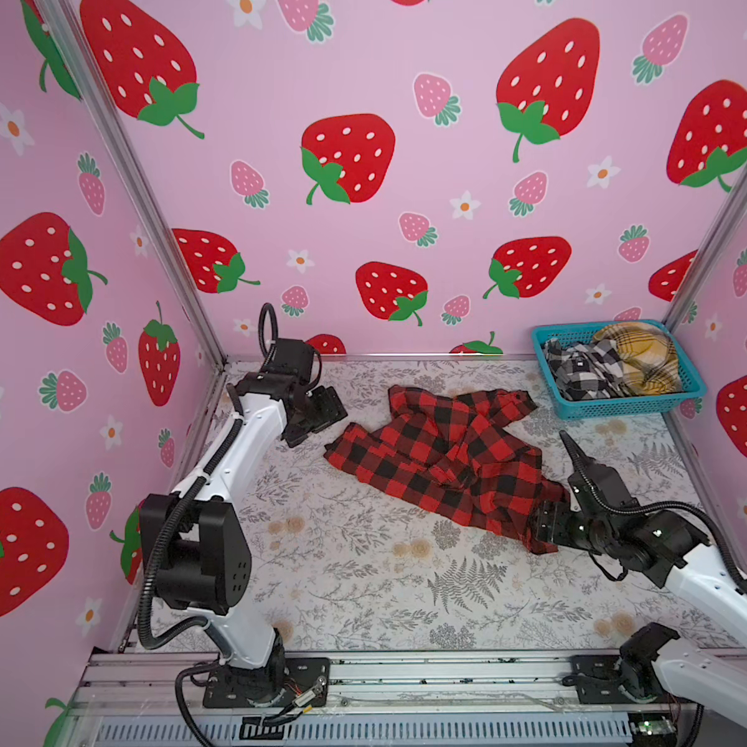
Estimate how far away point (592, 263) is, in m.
1.058
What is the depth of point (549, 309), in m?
1.159
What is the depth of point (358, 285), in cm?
110.7
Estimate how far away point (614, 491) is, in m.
0.606
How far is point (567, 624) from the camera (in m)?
0.813
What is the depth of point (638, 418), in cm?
110.3
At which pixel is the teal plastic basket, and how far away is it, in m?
(599, 368), 1.083 m
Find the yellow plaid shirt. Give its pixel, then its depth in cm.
(652, 363), 109.1 cm
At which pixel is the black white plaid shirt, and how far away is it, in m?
(582, 371), 1.066 m
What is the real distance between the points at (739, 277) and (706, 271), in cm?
9.4
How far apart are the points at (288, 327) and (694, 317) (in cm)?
101.2
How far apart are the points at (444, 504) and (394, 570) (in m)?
0.169
